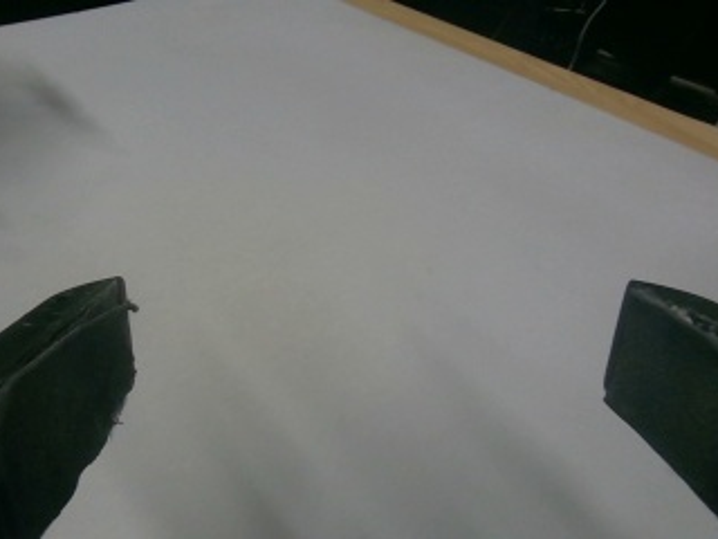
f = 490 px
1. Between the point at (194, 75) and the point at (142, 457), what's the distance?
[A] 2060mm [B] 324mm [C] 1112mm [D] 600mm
B
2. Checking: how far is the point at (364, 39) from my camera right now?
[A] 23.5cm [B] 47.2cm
B
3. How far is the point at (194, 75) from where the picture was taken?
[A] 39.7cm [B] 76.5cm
A
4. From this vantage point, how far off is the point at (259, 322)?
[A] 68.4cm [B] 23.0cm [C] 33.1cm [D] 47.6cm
B
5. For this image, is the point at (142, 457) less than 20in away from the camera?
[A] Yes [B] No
A
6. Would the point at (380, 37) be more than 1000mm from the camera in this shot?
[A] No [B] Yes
A
